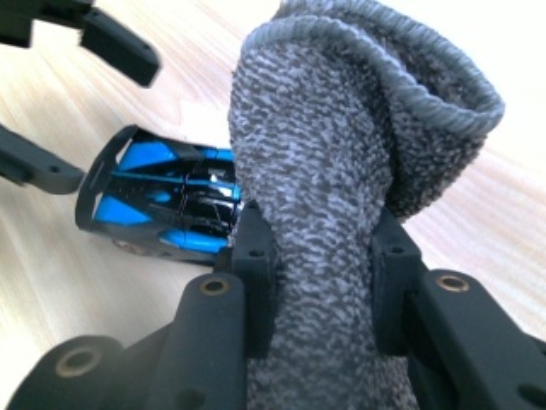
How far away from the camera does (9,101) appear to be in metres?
0.301

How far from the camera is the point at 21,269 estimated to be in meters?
0.222

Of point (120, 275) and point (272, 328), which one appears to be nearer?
point (272, 328)

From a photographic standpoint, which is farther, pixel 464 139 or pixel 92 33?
pixel 92 33

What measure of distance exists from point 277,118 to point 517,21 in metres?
0.262

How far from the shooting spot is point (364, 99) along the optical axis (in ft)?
0.279

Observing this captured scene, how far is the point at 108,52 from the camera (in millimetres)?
191

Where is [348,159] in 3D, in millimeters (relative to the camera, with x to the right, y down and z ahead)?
(17, -10, 84)

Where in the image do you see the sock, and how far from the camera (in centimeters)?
(343, 171), 8.3 centimeters

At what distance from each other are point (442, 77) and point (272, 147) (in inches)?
1.67

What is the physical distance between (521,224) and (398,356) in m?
0.148

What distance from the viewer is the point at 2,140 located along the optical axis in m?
0.139

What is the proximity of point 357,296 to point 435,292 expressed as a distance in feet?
0.051

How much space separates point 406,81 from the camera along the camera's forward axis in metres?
0.081

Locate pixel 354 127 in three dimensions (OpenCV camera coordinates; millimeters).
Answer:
(19, -18, 85)

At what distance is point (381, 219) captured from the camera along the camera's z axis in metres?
0.089

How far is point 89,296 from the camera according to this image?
8.08 inches
